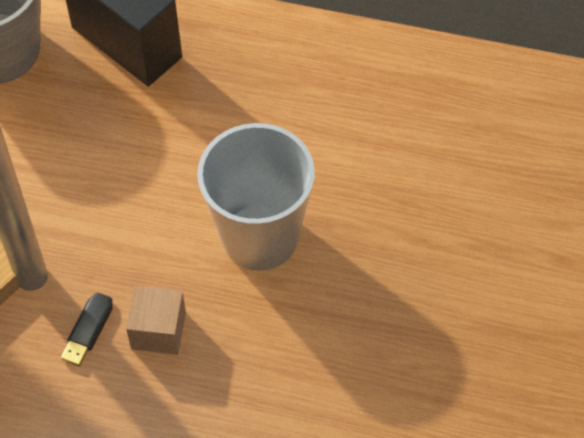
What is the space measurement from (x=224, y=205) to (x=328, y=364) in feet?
0.39

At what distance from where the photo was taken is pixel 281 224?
910 mm

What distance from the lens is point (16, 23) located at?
98.5 cm

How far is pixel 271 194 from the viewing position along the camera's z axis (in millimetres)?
981

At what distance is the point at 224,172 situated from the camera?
0.95m

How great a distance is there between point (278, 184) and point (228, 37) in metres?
0.14

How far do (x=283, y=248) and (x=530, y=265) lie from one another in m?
0.16

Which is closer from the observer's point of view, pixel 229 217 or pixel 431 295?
pixel 229 217

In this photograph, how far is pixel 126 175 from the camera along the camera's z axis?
3.307 ft

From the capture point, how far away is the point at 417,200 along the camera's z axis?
1.00 metres

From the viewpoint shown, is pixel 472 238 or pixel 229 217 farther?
pixel 472 238

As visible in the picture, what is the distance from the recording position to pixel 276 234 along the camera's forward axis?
921 mm

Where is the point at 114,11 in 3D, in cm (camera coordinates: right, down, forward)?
(-11.4, -13.3, 99.4)

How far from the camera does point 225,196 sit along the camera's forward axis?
3.171 ft

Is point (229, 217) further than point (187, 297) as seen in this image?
No

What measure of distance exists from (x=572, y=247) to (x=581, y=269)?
16mm

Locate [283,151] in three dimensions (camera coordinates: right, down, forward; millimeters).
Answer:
(-5, -41, 942)
